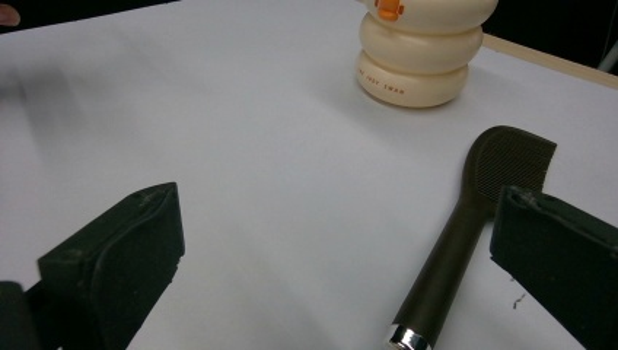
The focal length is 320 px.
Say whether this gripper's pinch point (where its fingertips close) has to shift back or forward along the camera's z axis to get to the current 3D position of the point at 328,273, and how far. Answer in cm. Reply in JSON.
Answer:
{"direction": "forward", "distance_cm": 5.9}

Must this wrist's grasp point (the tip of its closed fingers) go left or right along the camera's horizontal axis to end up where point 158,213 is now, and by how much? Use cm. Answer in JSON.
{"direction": "left", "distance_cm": 4.2}

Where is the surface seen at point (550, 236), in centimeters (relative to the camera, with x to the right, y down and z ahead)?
(5.4, 1.4, 7.1)

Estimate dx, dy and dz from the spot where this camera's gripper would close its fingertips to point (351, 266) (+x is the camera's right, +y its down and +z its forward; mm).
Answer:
(15, 44, 63)

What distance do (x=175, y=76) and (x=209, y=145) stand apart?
12.7cm

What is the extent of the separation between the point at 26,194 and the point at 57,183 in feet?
0.059

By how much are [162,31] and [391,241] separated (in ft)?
1.314

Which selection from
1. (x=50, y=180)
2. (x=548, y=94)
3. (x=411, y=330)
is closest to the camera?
(x=411, y=330)

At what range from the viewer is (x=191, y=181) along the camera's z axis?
22.1cm

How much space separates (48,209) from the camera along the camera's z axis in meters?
0.204

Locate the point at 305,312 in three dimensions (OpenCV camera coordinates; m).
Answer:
(-0.002, 0.069, 0.157)

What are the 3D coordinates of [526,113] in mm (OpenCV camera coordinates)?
(193, -54, 279)

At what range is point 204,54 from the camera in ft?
1.199

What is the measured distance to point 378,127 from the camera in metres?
0.265

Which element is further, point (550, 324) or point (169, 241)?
point (550, 324)

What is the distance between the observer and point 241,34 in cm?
40.7

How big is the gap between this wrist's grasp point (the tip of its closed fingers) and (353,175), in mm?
115

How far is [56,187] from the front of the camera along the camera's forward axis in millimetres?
217

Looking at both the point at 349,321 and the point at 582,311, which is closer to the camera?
the point at 582,311

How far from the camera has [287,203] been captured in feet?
0.678

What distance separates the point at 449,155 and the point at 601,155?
11.5 centimetres

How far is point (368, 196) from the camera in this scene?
0.211 meters

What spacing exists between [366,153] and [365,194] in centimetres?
4.2

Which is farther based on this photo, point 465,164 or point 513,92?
point 513,92

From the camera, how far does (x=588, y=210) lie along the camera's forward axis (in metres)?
0.202

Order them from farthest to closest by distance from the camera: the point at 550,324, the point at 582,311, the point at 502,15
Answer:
the point at 502,15, the point at 550,324, the point at 582,311

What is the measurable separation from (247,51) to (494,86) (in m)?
0.269
